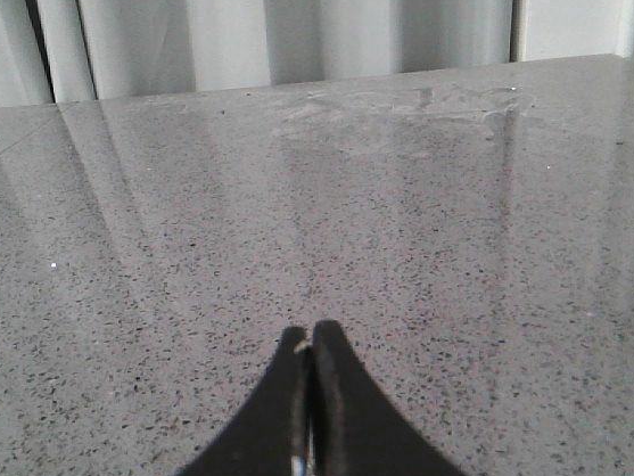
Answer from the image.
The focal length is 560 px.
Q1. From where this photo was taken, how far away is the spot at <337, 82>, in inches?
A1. 27.2 in

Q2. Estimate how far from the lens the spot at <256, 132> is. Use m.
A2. 0.540 m

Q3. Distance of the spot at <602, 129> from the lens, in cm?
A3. 46.4 cm

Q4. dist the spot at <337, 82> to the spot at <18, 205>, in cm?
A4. 40.4 cm

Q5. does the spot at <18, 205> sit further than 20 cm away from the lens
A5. yes

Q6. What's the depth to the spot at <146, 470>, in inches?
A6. 7.9 in

